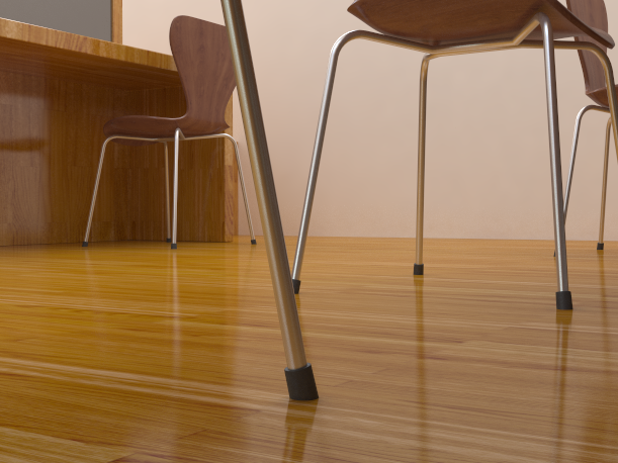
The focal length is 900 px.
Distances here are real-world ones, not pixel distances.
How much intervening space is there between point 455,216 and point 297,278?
2.34 m

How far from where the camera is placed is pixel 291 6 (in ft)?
12.6

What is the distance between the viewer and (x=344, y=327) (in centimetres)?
87

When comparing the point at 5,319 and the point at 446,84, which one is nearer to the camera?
the point at 5,319

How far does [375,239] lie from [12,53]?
1.52 m

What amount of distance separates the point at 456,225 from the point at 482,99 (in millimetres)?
488

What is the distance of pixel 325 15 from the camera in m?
3.74

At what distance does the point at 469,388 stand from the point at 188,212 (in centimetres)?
266

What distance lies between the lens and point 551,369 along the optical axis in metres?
0.64

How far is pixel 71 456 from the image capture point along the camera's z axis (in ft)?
1.34

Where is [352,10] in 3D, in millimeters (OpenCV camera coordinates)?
(59, -299, 1212)

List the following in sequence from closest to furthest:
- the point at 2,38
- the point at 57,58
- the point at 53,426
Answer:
the point at 53,426 < the point at 2,38 < the point at 57,58

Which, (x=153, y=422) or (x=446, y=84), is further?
(x=446, y=84)

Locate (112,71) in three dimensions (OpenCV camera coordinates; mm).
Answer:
(-627, -512, 2834)

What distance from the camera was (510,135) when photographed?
3.35 metres

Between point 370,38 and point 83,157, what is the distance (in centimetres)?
206

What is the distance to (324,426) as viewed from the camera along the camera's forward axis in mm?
471

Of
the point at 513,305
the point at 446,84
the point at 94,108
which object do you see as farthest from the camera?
the point at 446,84

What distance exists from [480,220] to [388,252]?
1141mm

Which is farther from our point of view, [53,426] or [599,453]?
[53,426]

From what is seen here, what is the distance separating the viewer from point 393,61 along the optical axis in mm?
3586

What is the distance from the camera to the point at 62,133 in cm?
303

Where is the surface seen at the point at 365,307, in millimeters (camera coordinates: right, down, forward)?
(65, 87, 1034)
